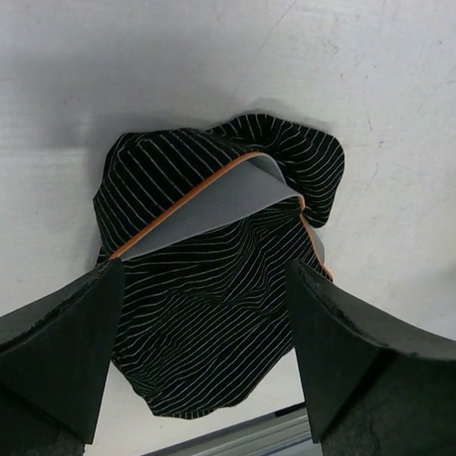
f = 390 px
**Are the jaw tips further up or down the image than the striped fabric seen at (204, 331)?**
Up.

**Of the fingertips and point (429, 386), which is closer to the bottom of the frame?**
Point (429, 386).

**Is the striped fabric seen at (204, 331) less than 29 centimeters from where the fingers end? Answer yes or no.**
Yes.

